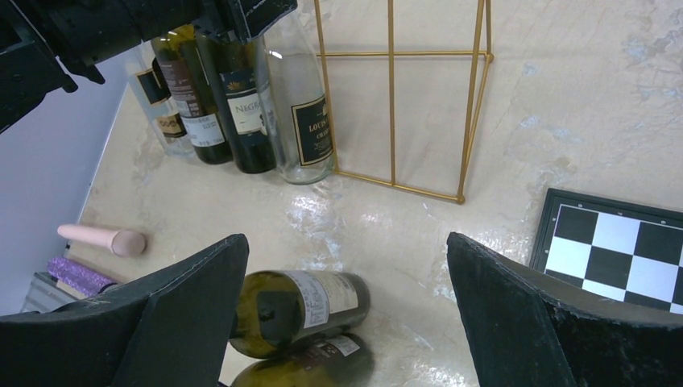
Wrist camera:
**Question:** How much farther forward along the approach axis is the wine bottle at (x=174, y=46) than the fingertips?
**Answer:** About 36.7cm

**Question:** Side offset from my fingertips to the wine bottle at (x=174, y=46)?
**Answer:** Left 22.1cm

